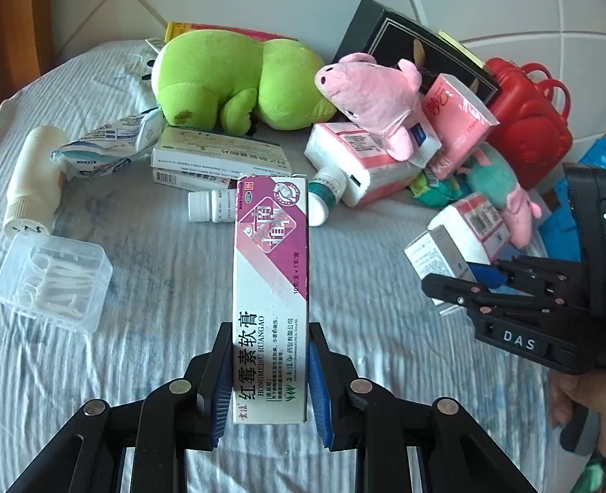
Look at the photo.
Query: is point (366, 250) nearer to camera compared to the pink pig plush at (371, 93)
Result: no
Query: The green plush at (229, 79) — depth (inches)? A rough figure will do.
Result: approx. 10in
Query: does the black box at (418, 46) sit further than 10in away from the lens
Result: yes
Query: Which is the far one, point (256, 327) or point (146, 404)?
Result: point (256, 327)
